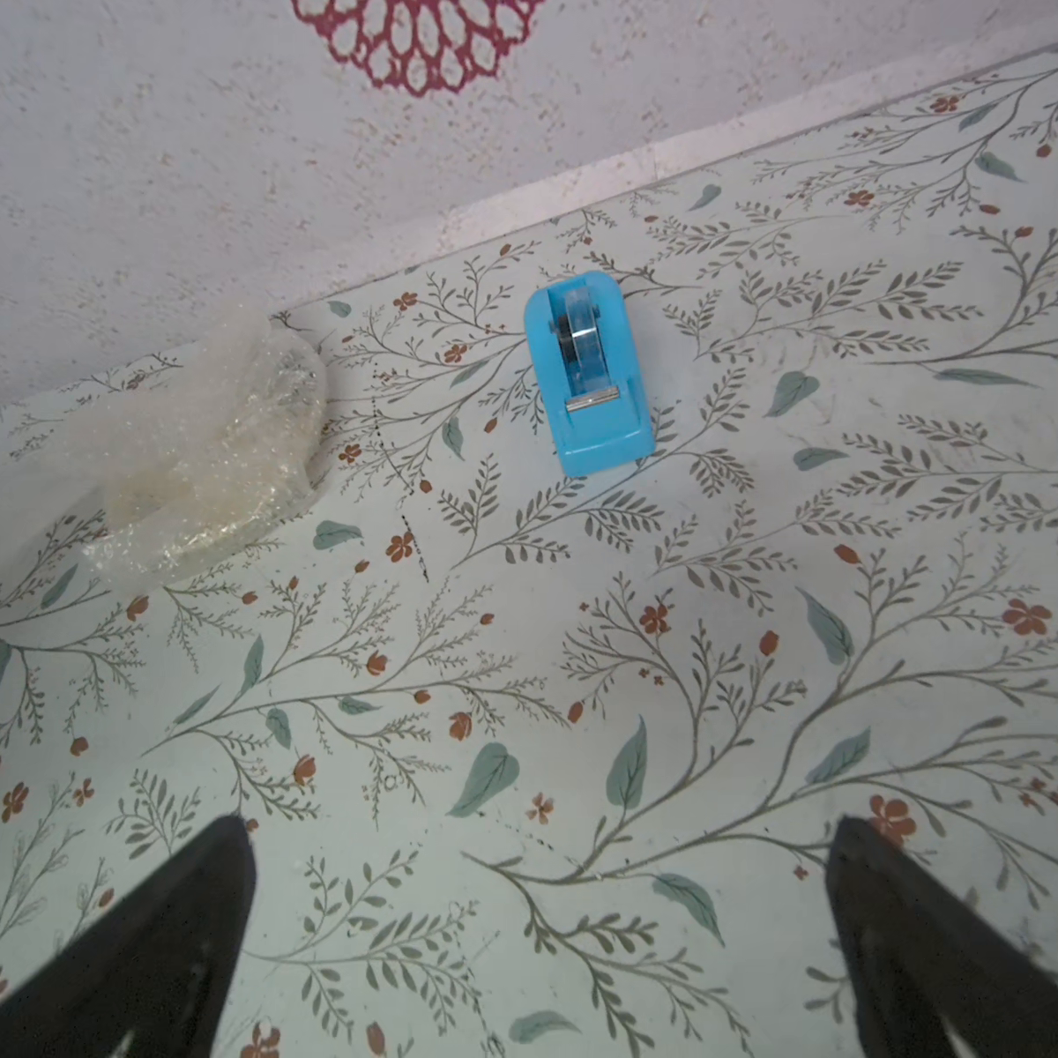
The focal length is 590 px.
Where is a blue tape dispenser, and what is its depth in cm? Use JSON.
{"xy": [575, 314], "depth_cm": 29.9}
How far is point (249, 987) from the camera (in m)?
0.24
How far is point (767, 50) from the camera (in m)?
0.40
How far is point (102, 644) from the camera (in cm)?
35.2
